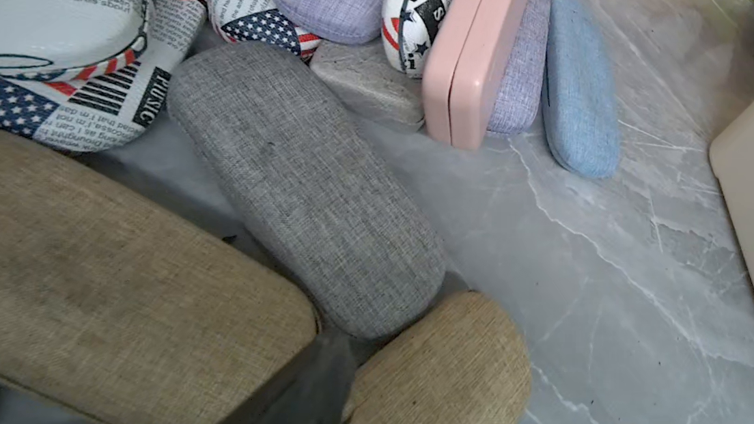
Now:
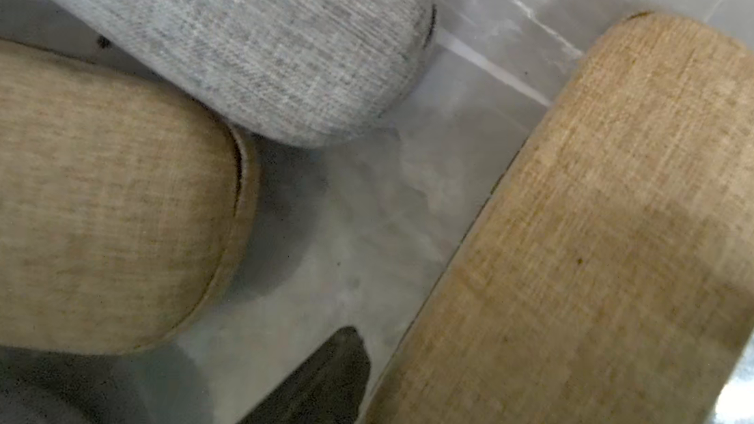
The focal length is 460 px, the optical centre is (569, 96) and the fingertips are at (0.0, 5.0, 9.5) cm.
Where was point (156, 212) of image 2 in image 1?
[282, 357]
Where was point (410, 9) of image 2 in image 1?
[439, 280]
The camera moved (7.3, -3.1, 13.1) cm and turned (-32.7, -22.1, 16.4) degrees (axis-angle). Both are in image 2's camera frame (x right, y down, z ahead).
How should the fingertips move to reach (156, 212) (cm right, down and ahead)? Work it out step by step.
Same point in image 1: (282, 357)
Lens distortion: small
With the camera's turn undone = (282, 357) rotated by (32.7, 22.1, -16.4) degrees = (543, 90)
Disparity in x = 543 − 156 = 387 px
Pixels from centre = 543 − 569 = -26 px
Depth = (focal length × move right − pixels from centre × move ahead) ÷ disparity = (460 × 7.3 − (-26) × 13.1) ÷ 387 = (3358 − (-340.6)) ÷ 387 = 3698.6 ÷ 387 = 9.6 cm
Right of the camera = (x − centre x) × depth ÷ focal length = (156 − 569) × 9.6 ÷ 460 = -8.6 cm
Down from the camera = (y − centre y) × depth ÷ focal length = (212 − 96) × 9.6 ÷ 460 = 2.4 cm
Offset = (right, down, depth) − fingertips = (-8.6, 2.4, 9.6) − (0.0, 5.0, 9.5) = (-8.6, -2.6, 0.1) cm
Between the fingers? no
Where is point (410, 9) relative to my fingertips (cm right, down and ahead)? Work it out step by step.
Same point in image 1: (439, 280)
Lens distortion: small
With the camera's turn undone = (439, 280) rotated by (32.7, 22.1, -16.4) degrees = (640, 8)
Disparity in x = 640 − 410 = 230 px
Pixels from centre = 640 − 569 = 71 px
Depth = (focal length × move right − pixels from centre × move ahead) ÷ disparity = (460 × 7.3 − 71 × 13.1) ÷ 230 = (3358 − 930.1) ÷ 230 = 2427.9 ÷ 230 = 10.6 cm
Right of the camera = (x − centre x) × depth ÷ focal length = (410 − 569) × 10.6 ÷ 460 = -3.7 cm
Down from the camera = (y − centre y) × depth ÷ focal length = (9 − 96) × 10.6 ÷ 460 = -2.0 cm
Offset = (right, down, depth) − fingertips = (-3.7, -2.0, 10.6) − (0.0, 5.0, 9.5) = (-3.7, -7.0, 1.1) cm
Between the fingers? no
